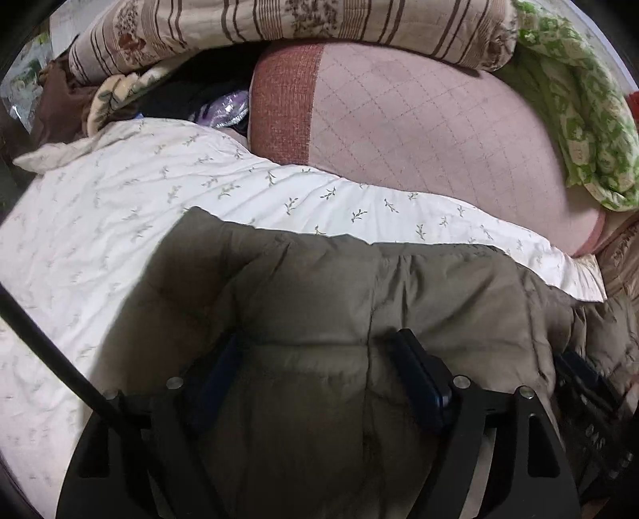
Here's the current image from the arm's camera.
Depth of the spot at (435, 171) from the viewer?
11.6 inches
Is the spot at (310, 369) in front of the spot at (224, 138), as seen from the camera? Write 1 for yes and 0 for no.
1
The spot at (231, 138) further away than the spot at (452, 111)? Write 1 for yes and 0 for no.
1
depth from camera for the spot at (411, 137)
10.6 inches
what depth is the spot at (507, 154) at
9.8 inches
